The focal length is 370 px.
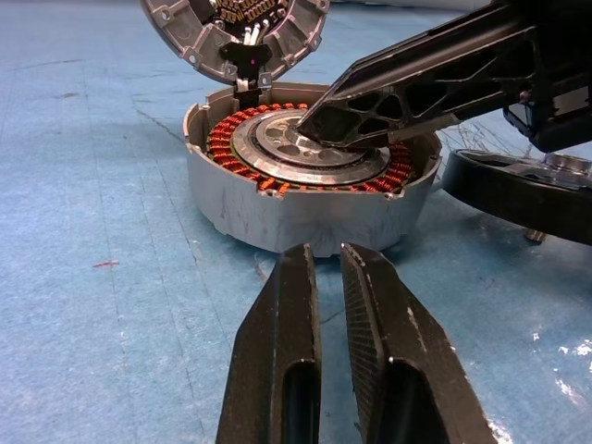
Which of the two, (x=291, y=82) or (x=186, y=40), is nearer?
(x=186, y=40)

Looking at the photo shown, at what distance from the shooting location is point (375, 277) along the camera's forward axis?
0.079 meters

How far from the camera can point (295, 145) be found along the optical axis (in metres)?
0.135

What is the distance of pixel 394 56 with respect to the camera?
0.112 metres

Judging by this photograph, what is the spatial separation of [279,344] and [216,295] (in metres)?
0.057

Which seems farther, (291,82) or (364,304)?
(291,82)

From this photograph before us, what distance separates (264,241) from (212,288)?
0.022m

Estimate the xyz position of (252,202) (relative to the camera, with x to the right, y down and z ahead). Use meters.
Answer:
(-0.013, -0.007, 0.108)

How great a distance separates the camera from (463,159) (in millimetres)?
132

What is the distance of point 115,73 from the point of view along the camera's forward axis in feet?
0.827

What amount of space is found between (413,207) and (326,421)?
6.9 cm

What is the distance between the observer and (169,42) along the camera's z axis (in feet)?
0.464

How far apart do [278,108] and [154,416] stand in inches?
5.02

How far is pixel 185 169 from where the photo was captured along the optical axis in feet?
0.549

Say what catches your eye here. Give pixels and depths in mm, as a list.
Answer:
- motor housing (311,180): 121 mm

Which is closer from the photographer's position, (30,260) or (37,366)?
(37,366)

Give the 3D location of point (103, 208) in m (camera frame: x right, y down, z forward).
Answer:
(-0.075, -0.006, 0.139)

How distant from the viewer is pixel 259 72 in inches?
6.54
